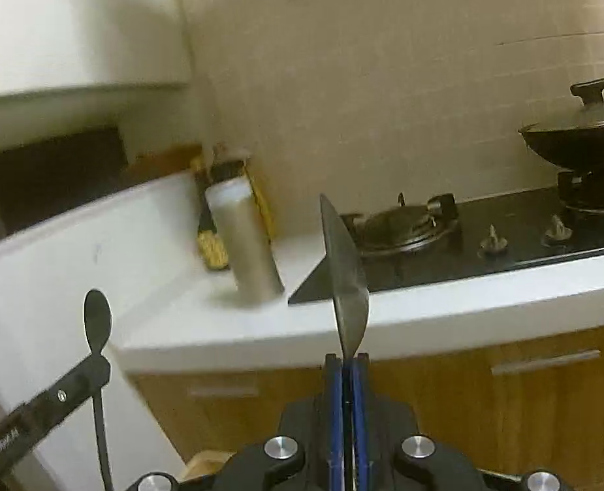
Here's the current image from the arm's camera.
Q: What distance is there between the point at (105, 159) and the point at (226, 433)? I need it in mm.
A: 914
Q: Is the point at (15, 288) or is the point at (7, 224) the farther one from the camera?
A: point at (7, 224)
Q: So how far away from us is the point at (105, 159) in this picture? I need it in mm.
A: 1141
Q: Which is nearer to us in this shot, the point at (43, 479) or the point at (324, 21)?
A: point at (43, 479)
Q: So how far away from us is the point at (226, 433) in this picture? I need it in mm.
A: 651
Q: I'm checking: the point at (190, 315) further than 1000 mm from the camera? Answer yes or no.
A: no
